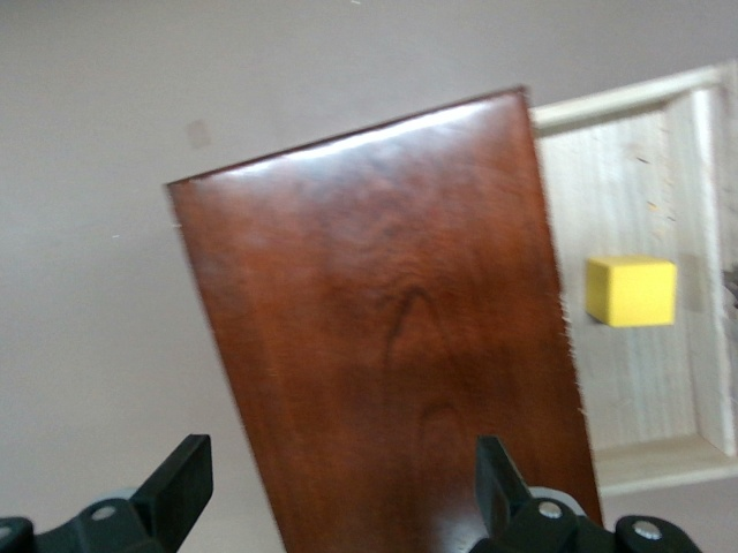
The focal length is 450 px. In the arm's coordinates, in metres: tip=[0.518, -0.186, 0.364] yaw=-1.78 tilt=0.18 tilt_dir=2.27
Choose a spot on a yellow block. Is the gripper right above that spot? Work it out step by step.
Yellow block: at (631, 288)
Where the gripper would land: (382, 316)
Error right in the picture ≈ 0.189 m
Error up in the picture ≈ 0.011 m
Picture right, in the arm's axes = (cos(yaw), sin(yaw)) = (cos(-1.78), sin(-1.78)) = (-0.208, -0.978)
Picture up, in the arm's axes = (-sin(yaw), cos(yaw)) = (0.978, -0.208)
Move = error right * picture right + error up * picture up = 0.189 * (-0.208, -0.978) + 0.011 * (0.978, -0.208) = (-0.029, -0.187) m
Target = tip + move = (0.518, -0.186) + (-0.029, -0.187) = (0.489, -0.373) m
Distance to move = sqrt((-0.029)^2 + (-0.187)^2) = 0.189 m
Lined up (within 0.02 m)? 0.189 >= 0.02, so no
